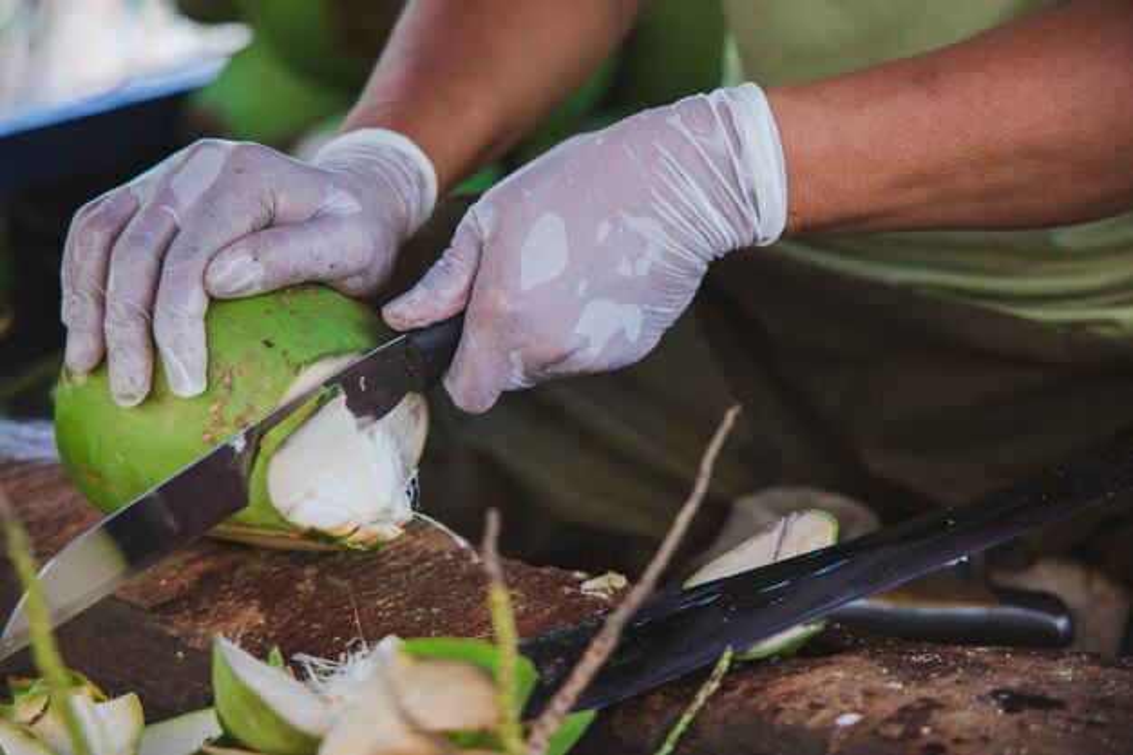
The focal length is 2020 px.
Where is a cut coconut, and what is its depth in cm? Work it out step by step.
Location: (241, 395)
Edges: (57, 417), (422, 435)
Apparent size = sqrt((422 - 57)**2 + (435 - 417)**2) = 365 px
Real size ~ 14.9 cm
Depth = focal length * real size / apparent size = 2020 * 14.9 / 365 = 82.5 cm
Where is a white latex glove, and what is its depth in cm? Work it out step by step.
Location: (601, 243)
Edges: (446, 377), (775, 127)
Apparent size = sqrt((775 - 446)**2 + (377 - 127)**2) = 413 px
Real size ~ 17.8 cm
Depth = focal length * real size / apparent size = 2020 * 17.8 / 413 = 87.1 cm
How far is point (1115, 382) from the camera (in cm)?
101.0
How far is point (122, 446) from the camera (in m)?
0.822
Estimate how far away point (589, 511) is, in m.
1.081
